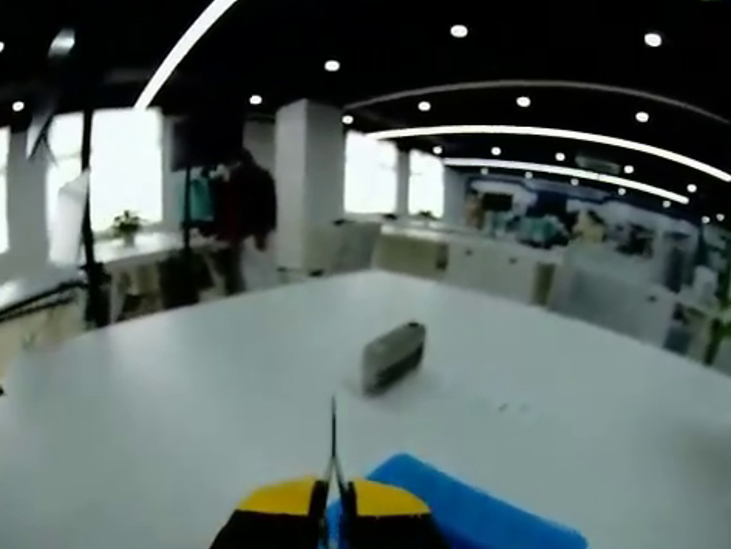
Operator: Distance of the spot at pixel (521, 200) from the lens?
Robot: 5303 mm
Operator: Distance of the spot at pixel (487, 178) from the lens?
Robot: 5640 mm
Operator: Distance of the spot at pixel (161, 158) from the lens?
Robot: 3797 mm
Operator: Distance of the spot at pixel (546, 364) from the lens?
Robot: 500 mm
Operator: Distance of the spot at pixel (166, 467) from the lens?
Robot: 229 mm
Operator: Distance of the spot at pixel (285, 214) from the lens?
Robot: 4518 mm
